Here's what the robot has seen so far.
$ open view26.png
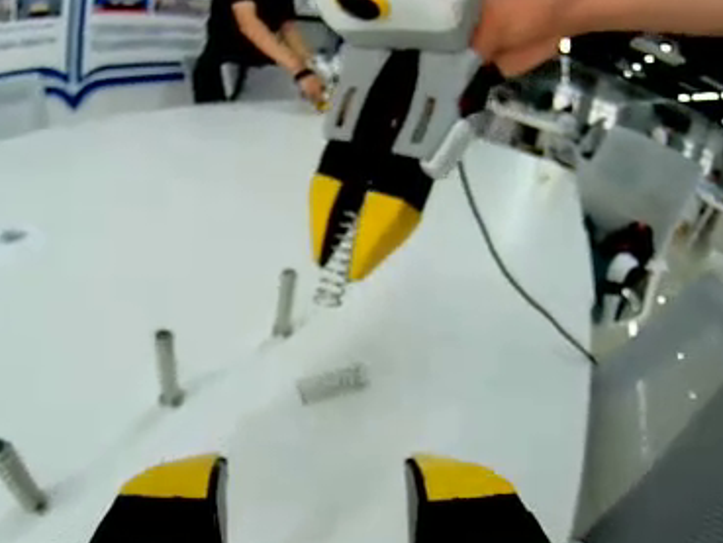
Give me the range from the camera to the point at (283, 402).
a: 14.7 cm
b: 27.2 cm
b

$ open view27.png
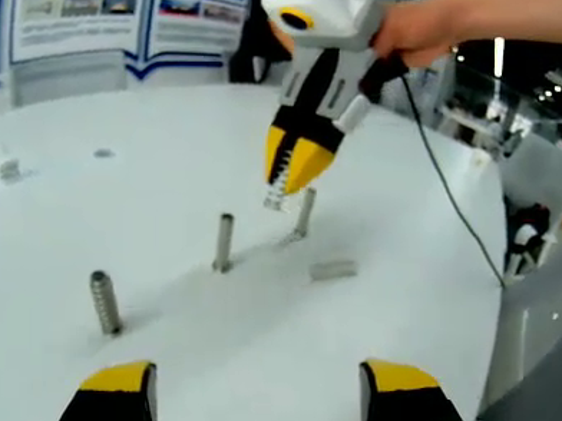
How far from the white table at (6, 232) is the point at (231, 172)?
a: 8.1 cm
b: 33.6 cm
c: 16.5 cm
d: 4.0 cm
b

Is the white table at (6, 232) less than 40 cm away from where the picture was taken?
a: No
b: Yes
b

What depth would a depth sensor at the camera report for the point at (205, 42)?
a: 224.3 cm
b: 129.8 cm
a

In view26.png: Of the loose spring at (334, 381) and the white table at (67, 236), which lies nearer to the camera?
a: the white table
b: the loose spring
b

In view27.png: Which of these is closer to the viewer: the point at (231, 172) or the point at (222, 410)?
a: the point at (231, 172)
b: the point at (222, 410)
b

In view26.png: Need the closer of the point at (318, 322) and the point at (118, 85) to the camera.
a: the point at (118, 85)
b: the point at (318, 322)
b

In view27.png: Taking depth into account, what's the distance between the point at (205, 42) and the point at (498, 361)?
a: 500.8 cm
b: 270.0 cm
b

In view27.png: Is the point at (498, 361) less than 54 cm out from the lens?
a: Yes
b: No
a

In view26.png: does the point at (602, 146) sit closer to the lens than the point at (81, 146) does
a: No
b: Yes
a

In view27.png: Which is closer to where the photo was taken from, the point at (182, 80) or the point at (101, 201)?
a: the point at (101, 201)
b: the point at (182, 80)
a

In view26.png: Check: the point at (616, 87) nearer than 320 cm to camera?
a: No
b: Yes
a

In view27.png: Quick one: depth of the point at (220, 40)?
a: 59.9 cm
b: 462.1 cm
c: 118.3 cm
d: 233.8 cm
d

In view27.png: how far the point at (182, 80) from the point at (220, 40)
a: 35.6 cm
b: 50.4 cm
b

